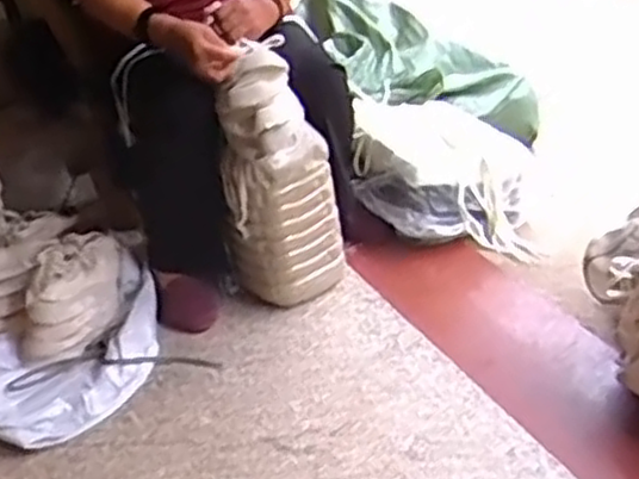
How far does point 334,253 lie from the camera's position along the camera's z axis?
5.210 ft

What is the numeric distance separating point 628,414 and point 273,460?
0.51m

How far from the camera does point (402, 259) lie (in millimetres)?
1645

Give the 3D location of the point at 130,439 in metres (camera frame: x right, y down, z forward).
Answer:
(-0.279, 0.298, 1.351)

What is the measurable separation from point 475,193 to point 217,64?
0.58 m

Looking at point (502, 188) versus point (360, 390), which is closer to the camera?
point (360, 390)

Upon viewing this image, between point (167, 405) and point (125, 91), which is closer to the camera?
point (167, 405)

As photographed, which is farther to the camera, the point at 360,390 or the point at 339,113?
the point at 339,113

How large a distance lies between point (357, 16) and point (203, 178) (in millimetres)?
881

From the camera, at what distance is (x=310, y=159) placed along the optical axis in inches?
58.54

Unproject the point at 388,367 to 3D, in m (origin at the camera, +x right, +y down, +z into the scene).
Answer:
(0.112, 0.204, 1.384)

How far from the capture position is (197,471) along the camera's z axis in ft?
4.16

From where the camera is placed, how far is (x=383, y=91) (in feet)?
6.25

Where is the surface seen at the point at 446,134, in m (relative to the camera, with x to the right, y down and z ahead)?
(0.268, -0.222, 1.777)

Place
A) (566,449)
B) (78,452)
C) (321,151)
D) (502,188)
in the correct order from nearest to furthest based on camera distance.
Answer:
(566,449), (78,452), (321,151), (502,188)

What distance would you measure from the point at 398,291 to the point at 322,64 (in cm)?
43.2

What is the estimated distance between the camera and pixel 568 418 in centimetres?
123.9

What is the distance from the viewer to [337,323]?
1.52 m

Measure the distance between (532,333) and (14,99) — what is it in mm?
1185

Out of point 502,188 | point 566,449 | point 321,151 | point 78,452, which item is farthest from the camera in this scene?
point 502,188

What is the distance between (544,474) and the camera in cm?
114.6

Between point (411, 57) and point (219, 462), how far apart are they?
1.28 meters

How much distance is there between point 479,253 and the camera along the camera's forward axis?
5.399 ft
